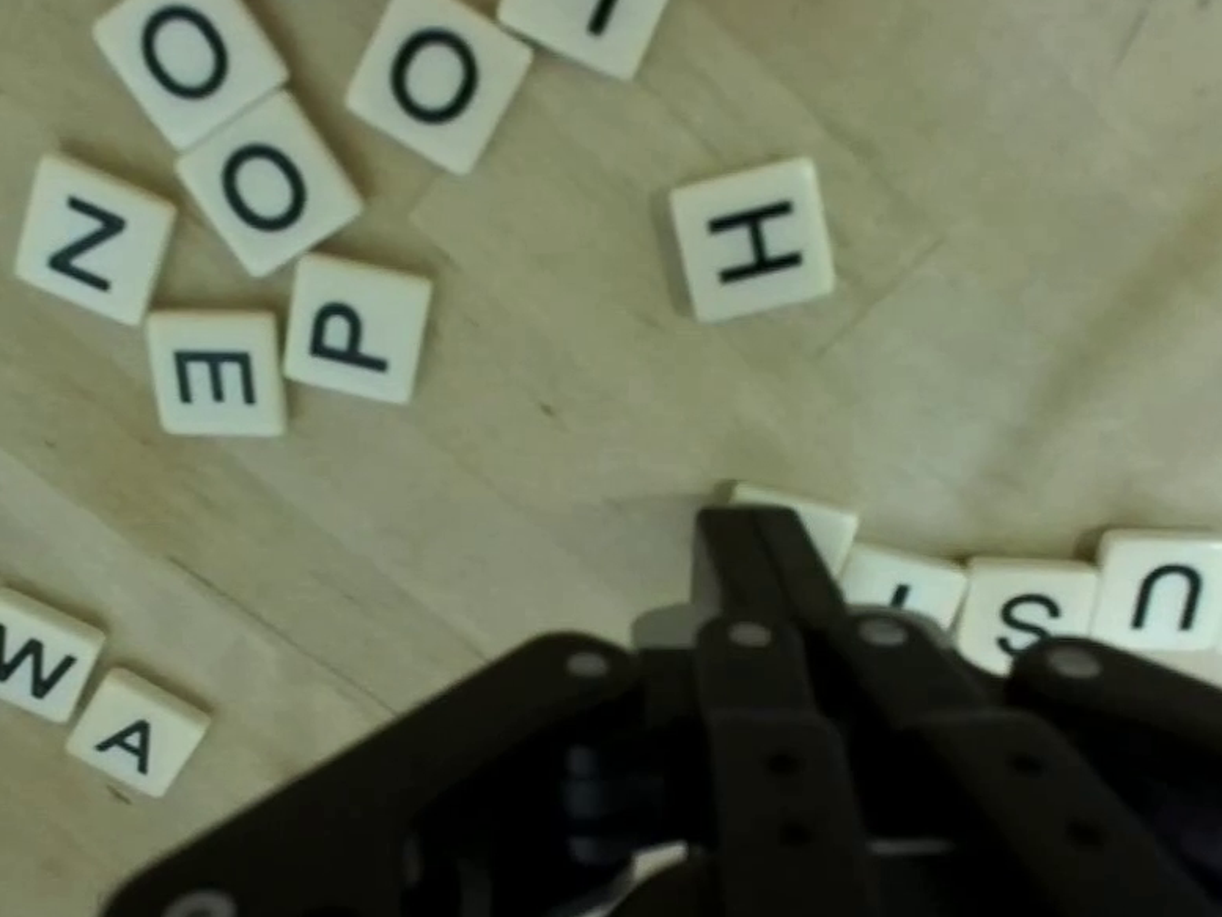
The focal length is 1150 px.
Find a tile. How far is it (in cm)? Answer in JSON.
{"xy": [444, 62], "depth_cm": 14.6}
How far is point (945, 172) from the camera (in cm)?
15.2
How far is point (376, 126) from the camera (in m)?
0.15
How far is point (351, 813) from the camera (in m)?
0.10
